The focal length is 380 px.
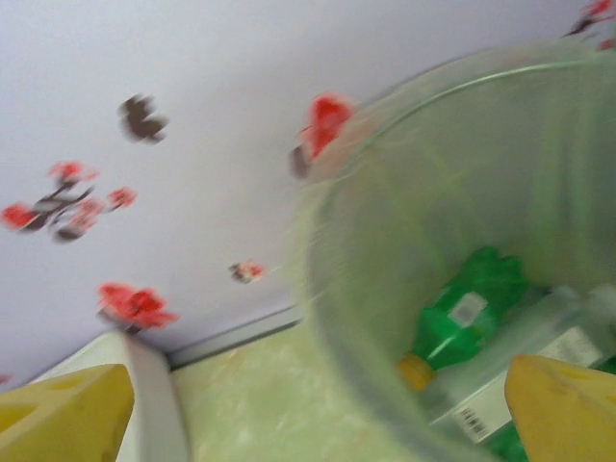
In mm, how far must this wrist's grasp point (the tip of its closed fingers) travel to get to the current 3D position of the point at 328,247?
130

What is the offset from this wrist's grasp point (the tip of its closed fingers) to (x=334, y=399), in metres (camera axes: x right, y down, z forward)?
(0.026, 0.164, 0.351)

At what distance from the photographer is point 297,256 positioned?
0.735 ft

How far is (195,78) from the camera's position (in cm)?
28.9

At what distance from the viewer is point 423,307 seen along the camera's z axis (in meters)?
0.369

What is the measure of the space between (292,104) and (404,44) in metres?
0.103

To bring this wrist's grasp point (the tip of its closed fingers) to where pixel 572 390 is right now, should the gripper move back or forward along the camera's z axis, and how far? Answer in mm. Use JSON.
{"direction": "back", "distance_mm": 23}

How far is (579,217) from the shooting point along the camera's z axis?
0.310 m

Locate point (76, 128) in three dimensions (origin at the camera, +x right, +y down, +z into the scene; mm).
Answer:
(-189, -83, 300)

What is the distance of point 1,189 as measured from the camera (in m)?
0.326

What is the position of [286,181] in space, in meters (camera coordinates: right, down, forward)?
(-0.025, -0.051, 0.382)

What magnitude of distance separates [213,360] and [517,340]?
38.8 cm

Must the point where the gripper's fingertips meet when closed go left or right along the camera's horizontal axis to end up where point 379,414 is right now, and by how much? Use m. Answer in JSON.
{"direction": "right", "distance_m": 0.030}

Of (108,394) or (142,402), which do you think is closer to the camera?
(108,394)

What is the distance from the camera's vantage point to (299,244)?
0.742 ft

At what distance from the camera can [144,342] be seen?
1.770 feet

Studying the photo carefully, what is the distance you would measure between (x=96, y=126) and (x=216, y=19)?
131mm

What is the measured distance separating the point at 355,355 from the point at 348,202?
10.2 cm

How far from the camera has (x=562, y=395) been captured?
72 mm

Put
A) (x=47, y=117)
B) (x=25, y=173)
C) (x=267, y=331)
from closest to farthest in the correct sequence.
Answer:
(x=47, y=117), (x=25, y=173), (x=267, y=331)

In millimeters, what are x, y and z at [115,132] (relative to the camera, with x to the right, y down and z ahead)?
(-162, -82, 309)

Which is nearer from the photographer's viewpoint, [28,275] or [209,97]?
[209,97]

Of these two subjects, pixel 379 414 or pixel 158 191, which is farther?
pixel 158 191

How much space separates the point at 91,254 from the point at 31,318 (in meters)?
0.146

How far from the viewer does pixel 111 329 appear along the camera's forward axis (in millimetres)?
506

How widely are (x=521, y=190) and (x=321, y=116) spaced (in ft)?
0.605

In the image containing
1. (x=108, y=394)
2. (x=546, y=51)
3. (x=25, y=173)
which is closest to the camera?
(x=108, y=394)
